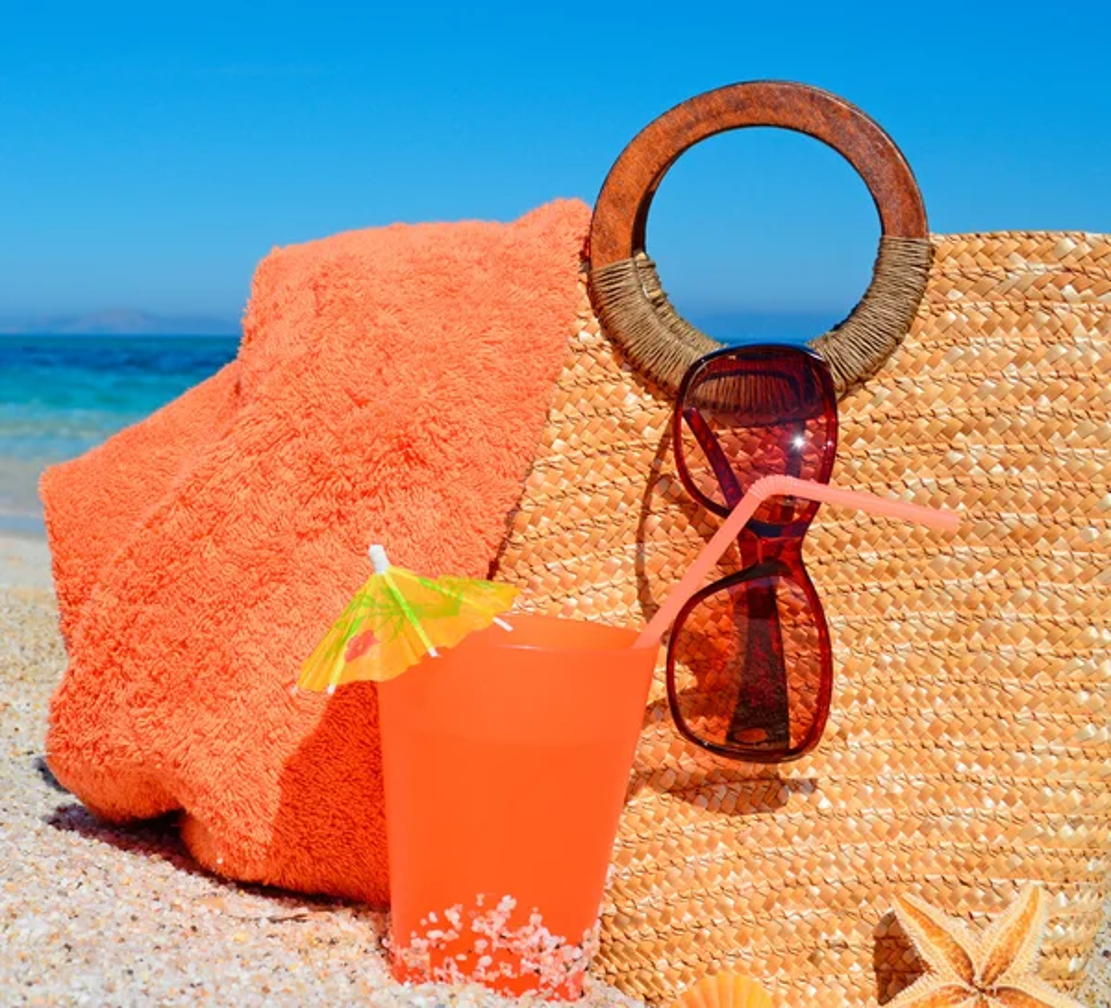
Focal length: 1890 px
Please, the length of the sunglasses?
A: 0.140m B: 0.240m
A: 0.140m
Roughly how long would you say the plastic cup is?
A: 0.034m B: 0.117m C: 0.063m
B: 0.117m
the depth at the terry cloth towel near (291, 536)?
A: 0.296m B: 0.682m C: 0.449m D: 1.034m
B: 0.682m
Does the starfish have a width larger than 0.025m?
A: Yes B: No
A: Yes
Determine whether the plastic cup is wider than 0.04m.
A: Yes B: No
A: Yes
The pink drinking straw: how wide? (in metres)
0.006m.
